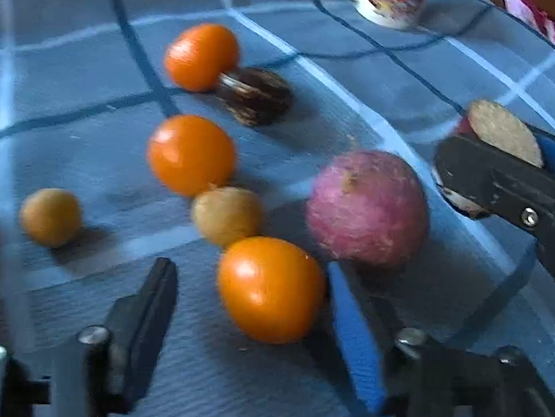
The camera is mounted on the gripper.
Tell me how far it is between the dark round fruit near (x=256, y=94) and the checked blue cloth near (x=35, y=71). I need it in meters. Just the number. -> 0.167
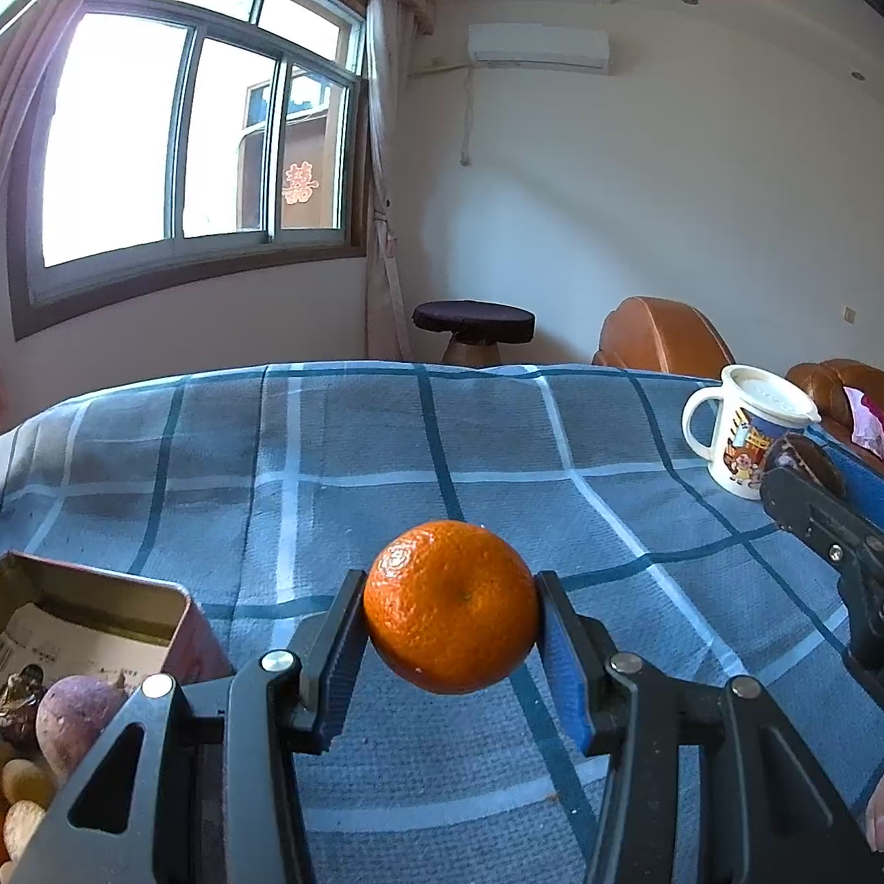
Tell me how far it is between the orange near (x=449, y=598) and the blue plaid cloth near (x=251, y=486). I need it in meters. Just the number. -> 0.219
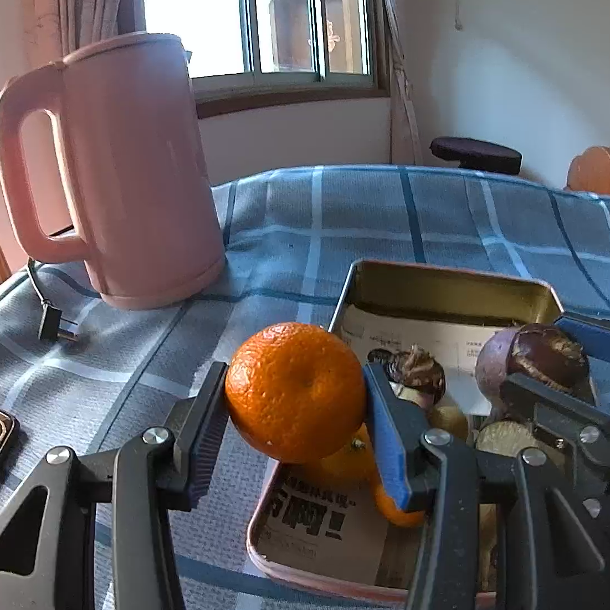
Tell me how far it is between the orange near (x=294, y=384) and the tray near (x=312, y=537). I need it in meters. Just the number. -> 0.084
